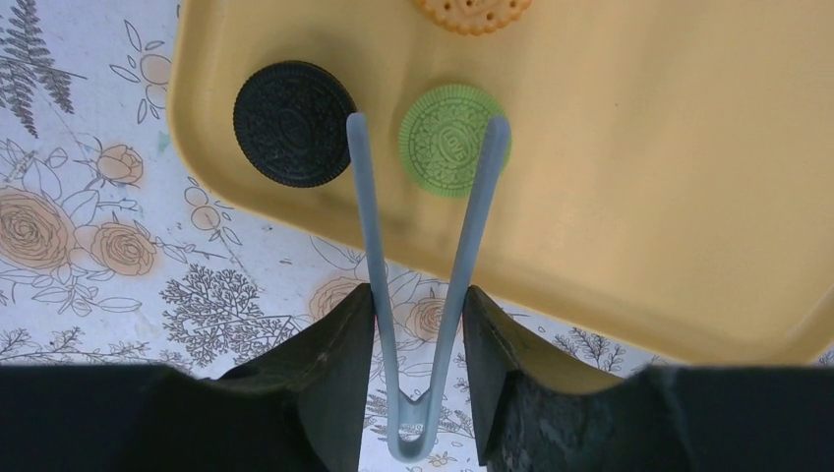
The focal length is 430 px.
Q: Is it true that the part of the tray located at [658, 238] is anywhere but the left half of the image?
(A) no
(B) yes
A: B
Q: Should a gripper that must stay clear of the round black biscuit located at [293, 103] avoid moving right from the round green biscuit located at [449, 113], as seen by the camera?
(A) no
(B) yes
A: A
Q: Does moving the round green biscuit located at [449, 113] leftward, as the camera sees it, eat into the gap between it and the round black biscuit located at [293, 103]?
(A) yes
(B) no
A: A
